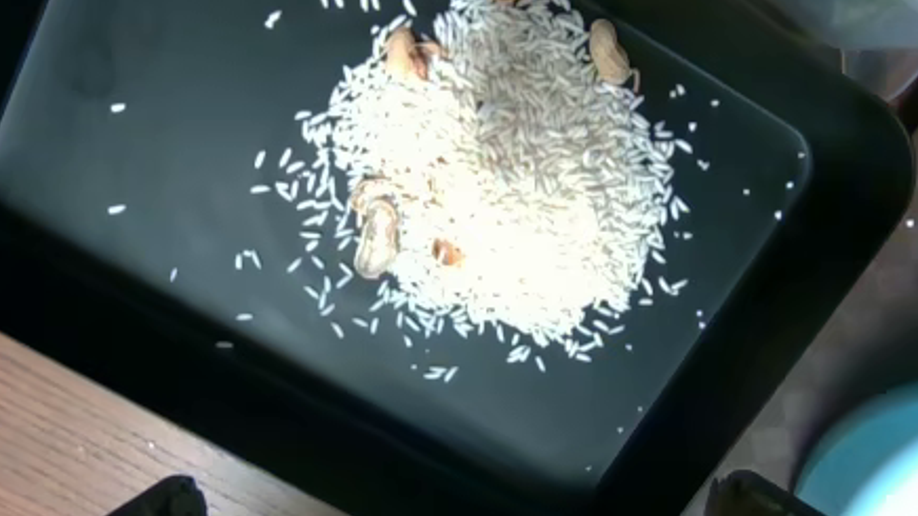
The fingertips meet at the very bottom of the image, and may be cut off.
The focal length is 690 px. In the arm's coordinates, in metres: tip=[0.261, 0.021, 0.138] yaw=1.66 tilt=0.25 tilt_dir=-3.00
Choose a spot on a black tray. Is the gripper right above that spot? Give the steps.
Black tray: at (529, 470)
Spot straight below the gripper: (456, 281)
Error right in the image ≈ 0.029 m
Error up in the image ≈ -0.073 m
Image right, in the arm's axes = (cos(yaw), sin(yaw)) = (cos(1.66), sin(1.66)) = (-0.089, 0.996)
Image up, in the arm's axes = (-sin(yaw), cos(yaw)) = (-0.996, -0.089)
Move = error right · image right + error up · image up = 0.029 · (-0.089, 0.996) + (-0.073) · (-0.996, -0.089) = (0.070, 0.035) m
New position = tip + move = (0.261, 0.021) + (0.070, 0.035) = (0.331, 0.056) m
Length of the move = √(0.070² + 0.035²) = 0.078 m
Lined up (within 0.02 m)? 0.078 ≥ 0.02, so no
